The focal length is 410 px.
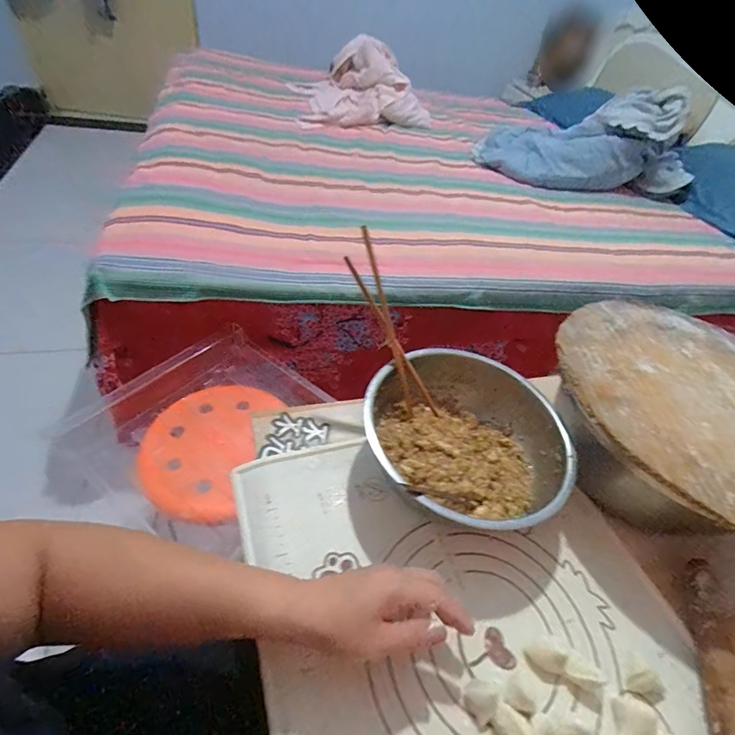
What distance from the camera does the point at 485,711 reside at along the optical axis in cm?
33.1

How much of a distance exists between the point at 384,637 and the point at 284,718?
102 millimetres

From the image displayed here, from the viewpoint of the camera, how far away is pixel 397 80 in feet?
4.940

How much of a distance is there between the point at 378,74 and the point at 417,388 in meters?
1.563

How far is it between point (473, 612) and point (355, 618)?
0.152m

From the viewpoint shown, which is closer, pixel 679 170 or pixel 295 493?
pixel 295 493

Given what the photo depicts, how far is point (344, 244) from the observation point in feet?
2.962

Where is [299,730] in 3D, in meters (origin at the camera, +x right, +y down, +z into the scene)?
(-0.051, 0.273, 0.308)

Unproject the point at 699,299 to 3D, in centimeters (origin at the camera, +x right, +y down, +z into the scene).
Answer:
(90.0, -18.5, 111.3)

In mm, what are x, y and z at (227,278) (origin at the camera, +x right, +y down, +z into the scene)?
(-264, -168, 772)

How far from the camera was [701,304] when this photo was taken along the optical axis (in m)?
1.115

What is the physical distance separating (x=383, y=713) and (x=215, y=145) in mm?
1207

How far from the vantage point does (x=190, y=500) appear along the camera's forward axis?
2.135ft

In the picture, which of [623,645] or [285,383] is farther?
[285,383]

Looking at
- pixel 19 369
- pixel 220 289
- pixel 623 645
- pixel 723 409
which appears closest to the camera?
pixel 623 645

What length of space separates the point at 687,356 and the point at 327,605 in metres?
0.529

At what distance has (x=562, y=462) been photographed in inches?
17.50

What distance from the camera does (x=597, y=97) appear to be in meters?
2.123

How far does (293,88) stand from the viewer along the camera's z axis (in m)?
1.786

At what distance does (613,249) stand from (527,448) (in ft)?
3.098

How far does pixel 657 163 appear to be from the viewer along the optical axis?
1430 millimetres

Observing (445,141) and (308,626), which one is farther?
(445,141)

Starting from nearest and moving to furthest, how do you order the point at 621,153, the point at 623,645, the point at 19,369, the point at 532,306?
the point at 623,645, the point at 532,306, the point at 19,369, the point at 621,153
